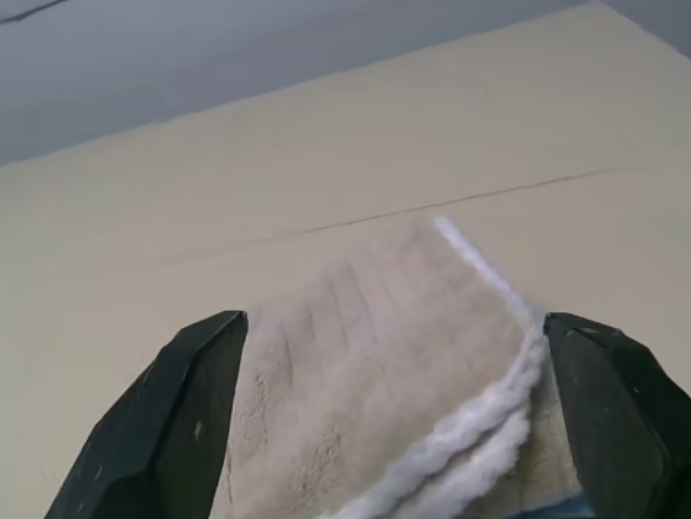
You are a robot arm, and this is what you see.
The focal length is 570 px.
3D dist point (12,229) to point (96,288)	33 cm
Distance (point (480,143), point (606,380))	55 cm
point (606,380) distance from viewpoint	9 cm
